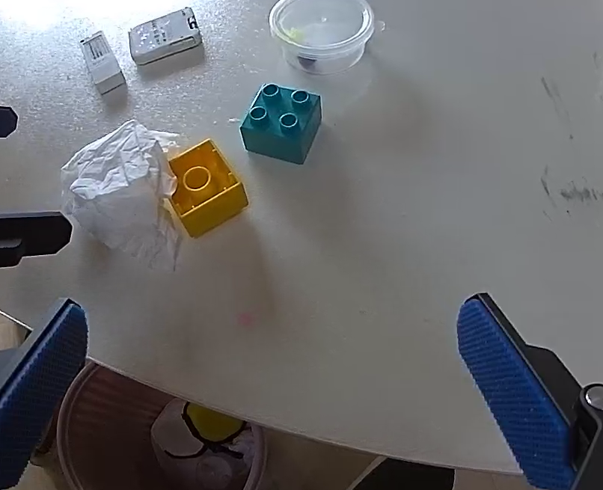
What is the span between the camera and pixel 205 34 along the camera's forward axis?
27.4cm

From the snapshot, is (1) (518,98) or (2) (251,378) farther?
(1) (518,98)

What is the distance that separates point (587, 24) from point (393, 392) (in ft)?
0.94

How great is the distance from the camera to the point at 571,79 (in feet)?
0.79

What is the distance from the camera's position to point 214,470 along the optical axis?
1.818ft

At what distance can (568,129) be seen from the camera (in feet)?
0.74

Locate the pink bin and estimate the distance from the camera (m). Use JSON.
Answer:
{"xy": [161, 461], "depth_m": 0.568}

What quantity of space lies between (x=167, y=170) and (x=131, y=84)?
10.2 cm

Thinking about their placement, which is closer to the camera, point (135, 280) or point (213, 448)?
point (135, 280)

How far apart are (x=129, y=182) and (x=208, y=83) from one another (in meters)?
0.10

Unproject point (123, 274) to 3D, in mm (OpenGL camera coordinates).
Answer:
(-84, -16, -208)

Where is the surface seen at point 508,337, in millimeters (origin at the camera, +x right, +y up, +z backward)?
(46, -22, -95)

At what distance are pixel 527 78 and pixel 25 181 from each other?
1.009 ft

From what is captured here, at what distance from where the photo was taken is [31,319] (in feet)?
0.66

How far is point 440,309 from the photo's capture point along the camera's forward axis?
192 millimetres

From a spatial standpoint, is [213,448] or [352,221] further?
[213,448]

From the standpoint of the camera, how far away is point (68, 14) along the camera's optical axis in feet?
0.99

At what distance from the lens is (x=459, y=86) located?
0.24 metres
